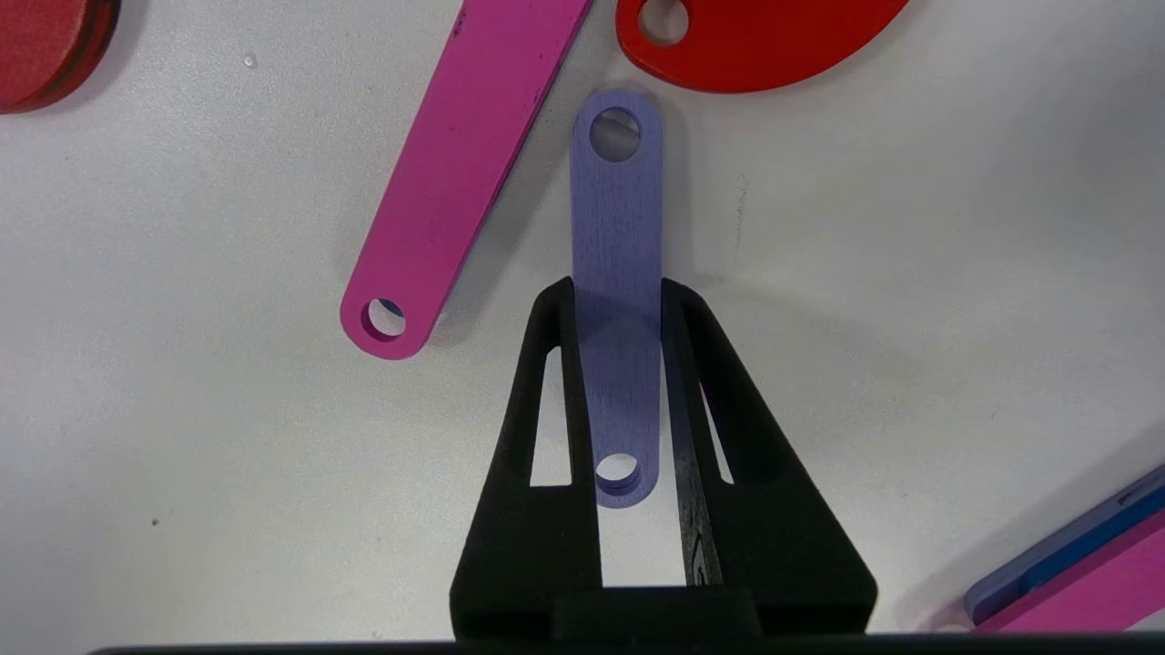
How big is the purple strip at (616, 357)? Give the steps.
Physical size: about 8.8 cm
Edges: (616, 88), (616, 508)
Size in the image = 508 - 88 = 420 px
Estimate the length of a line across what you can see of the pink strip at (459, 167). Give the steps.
Physical size: about 2.0 cm
Edges: (406, 141), (500, 187)
Size in the image = sqrt((500 - 406)^2 + (187 - 141)^2) = 105 px
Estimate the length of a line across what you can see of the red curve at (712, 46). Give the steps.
Physical size: about 4.4 cm
Edges: (620, 46), (863, 46)
Size in the image = 863 - 620 = 243 px
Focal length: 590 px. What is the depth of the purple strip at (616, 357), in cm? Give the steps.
Depth = focal length * physical size / size in the image = 590 * 8.8 / 420 = 12.4 cm
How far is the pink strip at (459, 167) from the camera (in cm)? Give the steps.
Depth = focal length * physical size / size in the image = 590 * 2.0 / 105 = 11.2 cm
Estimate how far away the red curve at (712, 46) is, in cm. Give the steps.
Depth = focal length * physical size / size in the image = 590 * 4.4 / 243 = 10.7 cm
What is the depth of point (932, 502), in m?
0.14
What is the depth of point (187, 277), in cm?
13.7
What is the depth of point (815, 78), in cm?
11.3
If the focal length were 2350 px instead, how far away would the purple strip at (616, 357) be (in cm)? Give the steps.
Depth = focal length * physical size / size in the image = 2350 * 8.8 / 420 = 49.2 cm
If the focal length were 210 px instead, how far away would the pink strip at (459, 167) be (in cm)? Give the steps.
Depth = focal length * physical size / size in the image = 210 * 2.0 / 105 = 4.0 cm
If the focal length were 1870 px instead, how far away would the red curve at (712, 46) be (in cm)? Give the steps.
Depth = focal length * physical size / size in the image = 1870 * 4.4 / 243 = 33.9 cm
